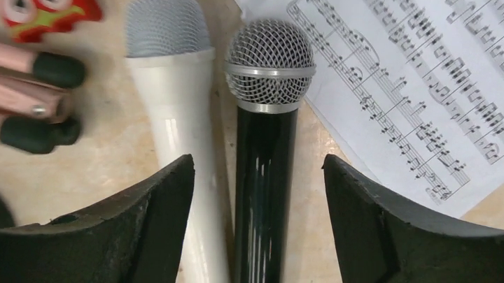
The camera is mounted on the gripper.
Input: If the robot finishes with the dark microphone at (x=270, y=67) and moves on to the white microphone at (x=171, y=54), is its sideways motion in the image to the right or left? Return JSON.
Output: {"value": "left"}
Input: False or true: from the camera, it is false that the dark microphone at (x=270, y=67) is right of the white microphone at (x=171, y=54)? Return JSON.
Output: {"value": "false"}
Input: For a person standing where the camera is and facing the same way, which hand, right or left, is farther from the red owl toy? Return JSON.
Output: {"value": "right"}
